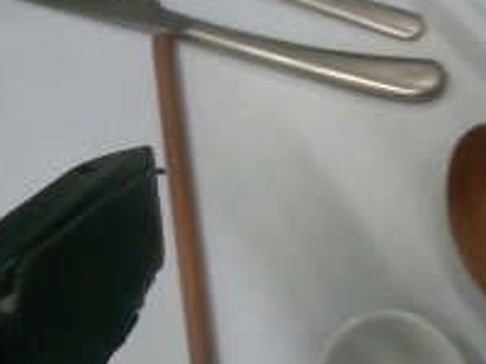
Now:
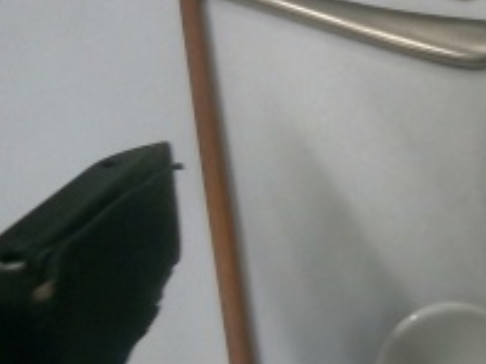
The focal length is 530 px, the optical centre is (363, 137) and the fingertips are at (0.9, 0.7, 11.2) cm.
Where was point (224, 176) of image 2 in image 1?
[190, 205]
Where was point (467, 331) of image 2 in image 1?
[401, 334]
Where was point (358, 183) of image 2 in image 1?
[310, 207]
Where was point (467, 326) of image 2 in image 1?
[401, 330]
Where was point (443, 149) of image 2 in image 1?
[387, 175]
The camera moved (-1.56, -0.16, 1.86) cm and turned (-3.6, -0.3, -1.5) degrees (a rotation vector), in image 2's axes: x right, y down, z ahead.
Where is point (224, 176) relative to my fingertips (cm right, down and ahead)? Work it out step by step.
Match in image 1: (190, 205)
Lens distortion: small
Corrected for the turn = (190, 205) rotated by (3.6, 0.3, 1.5) degrees = (193, 167)
Shift in x = 193 - 224 = -31 px
Pixels from centre = 193 - 363 = -170 px
Depth = (focal length * move right - pixels from centre * move ahead) / shift = (530 * (-1.56) - (-170) * 1.86) / (-31) = (-826.8 - (-316.2)) / (-31) = -510.6 / (-31) = 16.5 cm
Right of the camera = (x - centre x) * depth / focal length = (224 - 363) * 16.5 / 530 = -4.3 cm
Down from the camera = (y - centre y) * depth / focal length = (176 - 137) * 16.5 / 530 = 1.2 cm
From the fingertips = (right, down, depth) - fingertips = (-4.3, 1.2, 16.5) - (0.9, 0.7, 11.2) = (-5.2, 0.5, 5.3) cm
If I closed now, would that point be between the fingertips? no
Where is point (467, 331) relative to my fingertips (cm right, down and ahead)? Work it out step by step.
Match in image 1: (401, 334)
Lens distortion: small
Corrected for the turn = (401, 334) rotated by (3.6, 0.3, 1.5) degrees = (398, 298)
Shift in x = 398 - 467 = -69 px
Pixels from centre = 398 - 363 = 35 px
Depth = (focal length * move right - pixels from centre * move ahead) / shift = (530 * (-1.56) - 35 * 1.86) / (-69) = (-826.8 - 65.1) / (-69) = -891.9 / (-69) = 12.9 cm
Right of the camera = (x - centre x) * depth / focal length = (467 - 363) * 12.9 / 530 = 2.5 cm
Down from the camera = (y - centre y) * depth / focal length = (331 - 137) * 12.9 / 530 = 4.7 cm
From the fingertips = (right, down, depth) - fingertips = (2.5, 4.7, 12.9) - (0.9, 0.7, 11.2) = (1.6, 4.0, 1.7) cm
If I closed now, would that point be between the fingertips? no
